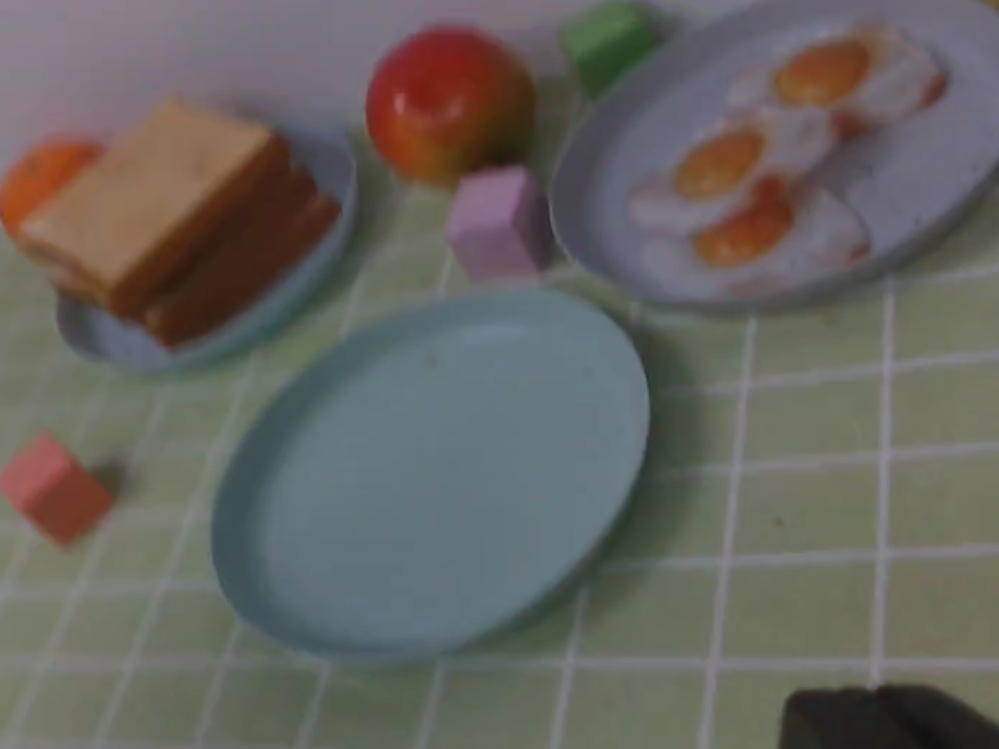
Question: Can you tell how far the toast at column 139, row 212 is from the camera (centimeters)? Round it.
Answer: Approx. 66 centimeters.

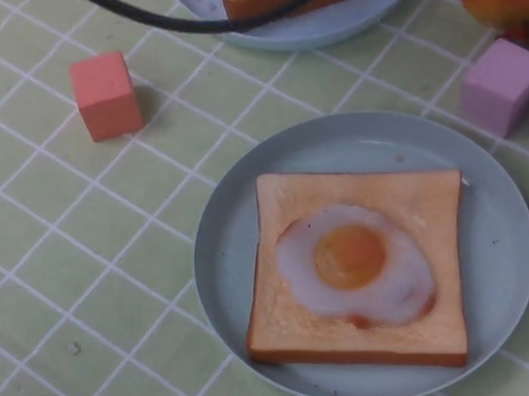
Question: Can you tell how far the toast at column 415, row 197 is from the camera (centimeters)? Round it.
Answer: Approx. 50 centimeters.

